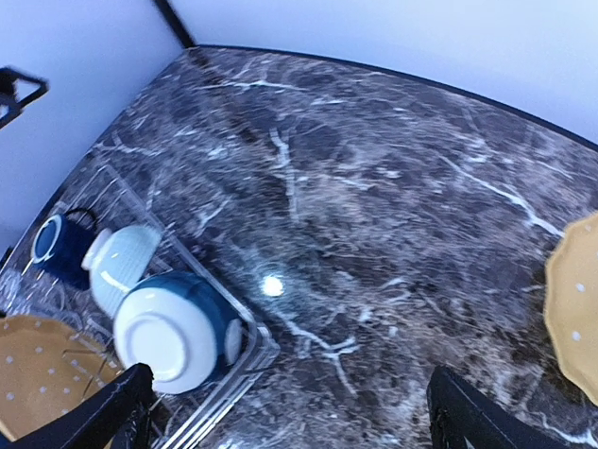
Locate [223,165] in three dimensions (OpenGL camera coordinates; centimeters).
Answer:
(-10.8, 8.4, -45.2)

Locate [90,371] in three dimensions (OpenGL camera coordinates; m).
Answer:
(-0.218, -0.155, -0.266)

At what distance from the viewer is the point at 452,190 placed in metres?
0.33

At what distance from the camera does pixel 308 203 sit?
37.7 cm

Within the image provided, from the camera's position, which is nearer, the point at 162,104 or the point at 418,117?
the point at 418,117

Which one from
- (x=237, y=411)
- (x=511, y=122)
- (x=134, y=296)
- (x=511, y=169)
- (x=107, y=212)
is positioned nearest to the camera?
(x=134, y=296)

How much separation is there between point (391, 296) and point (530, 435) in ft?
0.82

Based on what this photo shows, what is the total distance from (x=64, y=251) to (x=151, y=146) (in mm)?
273

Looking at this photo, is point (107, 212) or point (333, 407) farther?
point (107, 212)

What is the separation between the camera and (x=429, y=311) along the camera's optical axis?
27.9cm

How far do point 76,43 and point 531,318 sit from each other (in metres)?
0.92

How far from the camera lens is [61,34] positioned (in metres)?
0.50

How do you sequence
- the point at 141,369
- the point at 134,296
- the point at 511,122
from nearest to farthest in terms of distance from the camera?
the point at 141,369
the point at 134,296
the point at 511,122

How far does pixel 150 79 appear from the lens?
731 mm

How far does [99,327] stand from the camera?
383 mm

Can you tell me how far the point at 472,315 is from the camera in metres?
0.26

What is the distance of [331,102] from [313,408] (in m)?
0.39

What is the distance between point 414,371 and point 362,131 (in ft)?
0.96

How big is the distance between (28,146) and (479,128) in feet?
2.85

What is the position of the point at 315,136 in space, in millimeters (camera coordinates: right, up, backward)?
(22, 118, -425)

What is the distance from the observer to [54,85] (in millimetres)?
538

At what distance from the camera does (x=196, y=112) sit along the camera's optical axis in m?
0.55

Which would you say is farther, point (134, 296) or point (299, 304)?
point (299, 304)
